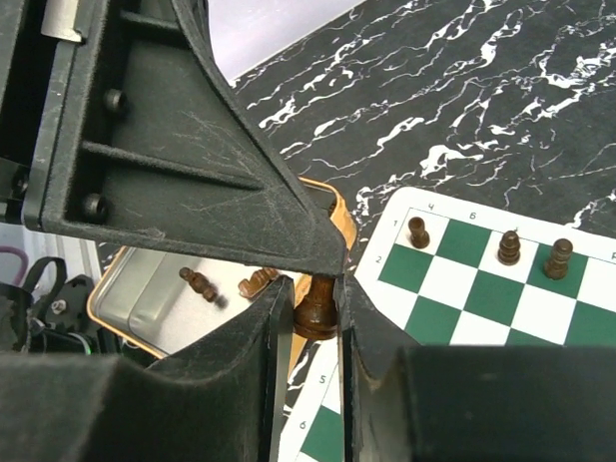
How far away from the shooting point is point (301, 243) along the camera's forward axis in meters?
0.131

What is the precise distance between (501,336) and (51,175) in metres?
0.304

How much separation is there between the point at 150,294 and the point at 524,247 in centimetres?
34.8

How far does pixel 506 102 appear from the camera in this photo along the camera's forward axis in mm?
404

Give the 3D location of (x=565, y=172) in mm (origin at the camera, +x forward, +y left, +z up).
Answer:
(353, -219, 50)

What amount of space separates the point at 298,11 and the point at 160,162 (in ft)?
1.691

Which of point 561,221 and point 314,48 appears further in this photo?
point 314,48

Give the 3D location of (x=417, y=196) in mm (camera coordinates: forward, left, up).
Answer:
(389, -100, 32)

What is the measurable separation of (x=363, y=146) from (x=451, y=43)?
0.156 m

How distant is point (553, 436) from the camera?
0.029 meters

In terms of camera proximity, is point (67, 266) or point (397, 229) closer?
point (397, 229)

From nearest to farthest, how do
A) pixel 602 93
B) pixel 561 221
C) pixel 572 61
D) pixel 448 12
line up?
1. pixel 561 221
2. pixel 602 93
3. pixel 572 61
4. pixel 448 12

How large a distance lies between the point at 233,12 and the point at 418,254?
1.270ft

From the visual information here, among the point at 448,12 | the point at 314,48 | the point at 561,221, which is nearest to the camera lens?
the point at 561,221

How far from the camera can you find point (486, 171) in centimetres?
37.9

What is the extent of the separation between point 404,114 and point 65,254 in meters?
0.411

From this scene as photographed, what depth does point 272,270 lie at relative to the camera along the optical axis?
38.6 cm

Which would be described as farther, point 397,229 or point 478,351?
point 397,229

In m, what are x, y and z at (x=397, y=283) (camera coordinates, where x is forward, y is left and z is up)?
(0.358, -0.076, -0.044)

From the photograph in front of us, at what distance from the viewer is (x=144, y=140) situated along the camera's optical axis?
12.7 cm

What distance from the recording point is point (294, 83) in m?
0.512

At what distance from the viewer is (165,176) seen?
0.127m

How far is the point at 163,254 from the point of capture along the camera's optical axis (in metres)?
0.453
